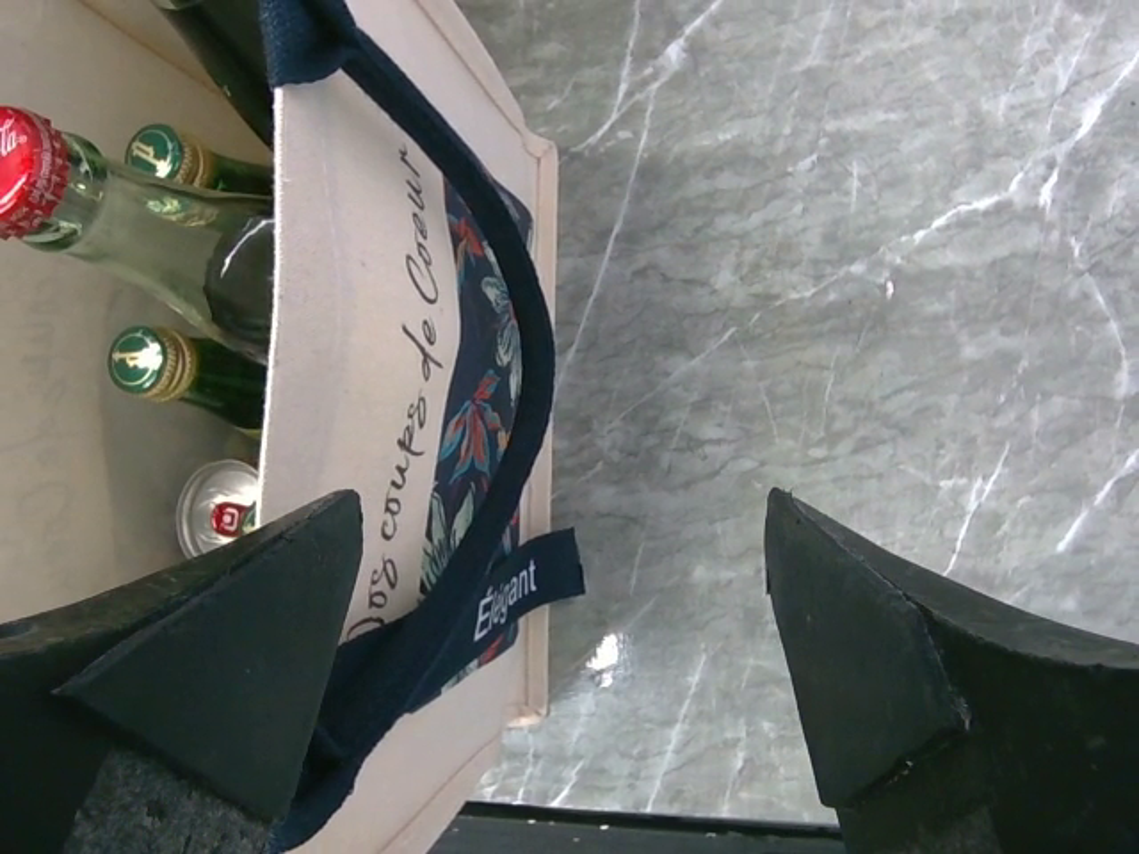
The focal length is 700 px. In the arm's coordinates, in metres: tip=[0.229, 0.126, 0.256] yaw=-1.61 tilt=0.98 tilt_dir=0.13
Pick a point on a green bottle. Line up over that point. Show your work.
Green bottle: at (155, 363)
Spot straight below the gripper: (689, 493)
Offset right in the picture ≈ -0.170 m
Offset up in the picture ≈ 0.048 m
Picture right, in the arm's axes = (cos(yaw), sin(yaw)) = (cos(-1.61), sin(-1.61)) = (-0.039, -0.999)
Picture up, in the arm's axes = (-sin(yaw), cos(yaw)) = (0.999, -0.039)
Move = offset right × picture right + offset up × picture up = -0.170 × (-0.039, -0.999) + 0.048 × (0.999, -0.039) = (0.055, 0.168) m
Target = tip + move = (0.229, 0.126) + (0.055, 0.168) = (0.284, 0.294) m
Length of the move = √(0.055² + 0.168²) = 0.177 m
Lined up before moving (within 0.02 m)? 0.177 ≥ 0.02, so no
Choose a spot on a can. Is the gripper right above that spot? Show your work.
Can: at (219, 493)
Spot straight below the gripper: (689, 493)
Offset right in the picture ≈ -0.188 m
Offset up in the picture ≈ 0.001 m
Picture right, in the arm's axes = (cos(yaw), sin(yaw)) = (cos(-1.61), sin(-1.61)) = (-0.039, -0.999)
Picture up, in the arm's axes = (-sin(yaw), cos(yaw)) = (0.999, -0.039)
Move = offset right × picture right + offset up × picture up = -0.188 × (-0.039, -0.999) + 0.001 × (0.999, -0.039) = (0.008, 0.188) m
Target = tip + move = (0.229, 0.126) + (0.008, 0.188) = (0.237, 0.314) m
Length of the move = √(0.008² + 0.188²) = 0.188 m
Lined up (within 0.02 m)? 0.188 ≥ 0.02, so no
